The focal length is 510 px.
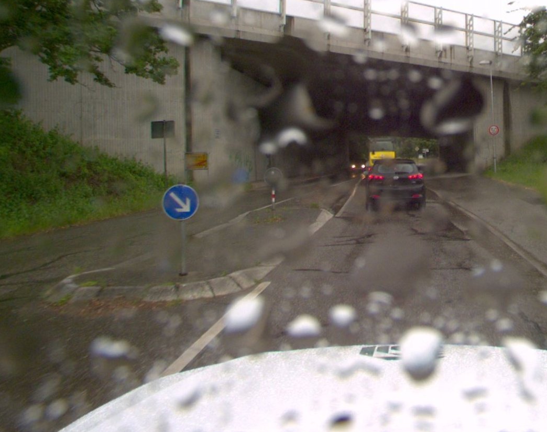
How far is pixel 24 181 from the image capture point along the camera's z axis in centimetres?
1652

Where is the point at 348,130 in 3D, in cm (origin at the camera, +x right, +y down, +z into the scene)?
(1098, -1190, 7064)

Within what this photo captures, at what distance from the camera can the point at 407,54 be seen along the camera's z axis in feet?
93.4

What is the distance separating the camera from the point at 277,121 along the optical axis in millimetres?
37606

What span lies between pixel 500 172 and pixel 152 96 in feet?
59.3

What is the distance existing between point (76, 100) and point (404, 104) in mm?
29923

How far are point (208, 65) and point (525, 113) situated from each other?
72.1ft

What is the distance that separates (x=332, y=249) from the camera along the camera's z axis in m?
8.54

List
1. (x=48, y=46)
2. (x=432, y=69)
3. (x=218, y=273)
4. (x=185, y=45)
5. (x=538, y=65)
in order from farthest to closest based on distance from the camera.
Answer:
(x=432, y=69)
(x=538, y=65)
(x=185, y=45)
(x=48, y=46)
(x=218, y=273)

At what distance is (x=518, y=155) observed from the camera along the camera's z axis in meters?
29.1

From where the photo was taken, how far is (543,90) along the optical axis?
28.6 meters

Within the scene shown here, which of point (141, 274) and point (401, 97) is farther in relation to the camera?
point (401, 97)

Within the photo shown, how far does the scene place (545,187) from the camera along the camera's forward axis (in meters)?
16.0

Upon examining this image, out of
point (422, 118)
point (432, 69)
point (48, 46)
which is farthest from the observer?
point (422, 118)

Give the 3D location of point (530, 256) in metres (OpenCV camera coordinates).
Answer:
(3.71, 0.62, 6.80)

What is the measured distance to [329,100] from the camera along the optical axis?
4477cm

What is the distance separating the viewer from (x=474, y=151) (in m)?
31.9

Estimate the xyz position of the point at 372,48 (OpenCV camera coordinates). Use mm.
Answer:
(5719, -9408, 27751)

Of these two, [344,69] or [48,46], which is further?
[344,69]

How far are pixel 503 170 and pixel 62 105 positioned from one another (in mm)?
21977

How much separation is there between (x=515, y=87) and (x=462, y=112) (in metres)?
6.26

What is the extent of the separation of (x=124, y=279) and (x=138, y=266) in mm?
194

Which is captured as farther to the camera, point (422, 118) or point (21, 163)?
point (422, 118)
